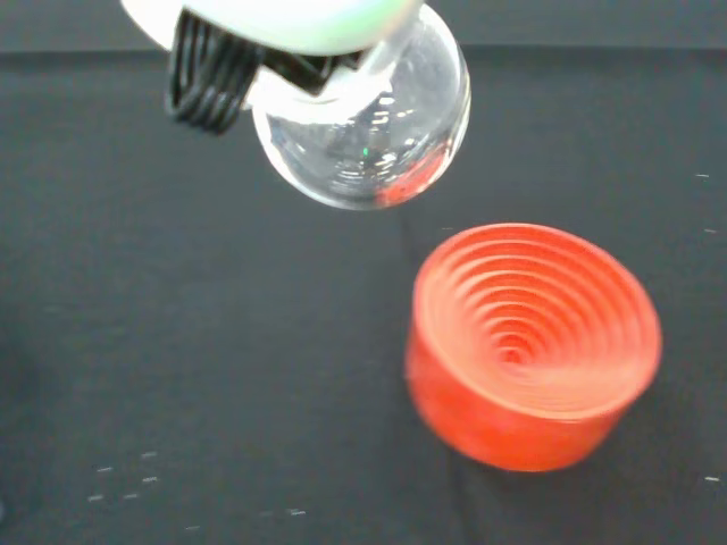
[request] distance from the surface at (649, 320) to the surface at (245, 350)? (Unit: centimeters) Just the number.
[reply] 17.4
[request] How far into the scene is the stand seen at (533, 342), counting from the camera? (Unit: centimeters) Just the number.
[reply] 31.4
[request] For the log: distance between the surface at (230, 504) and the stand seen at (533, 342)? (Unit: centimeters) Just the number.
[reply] 14.8
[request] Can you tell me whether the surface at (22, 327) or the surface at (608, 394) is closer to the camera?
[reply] surface at (608, 394)
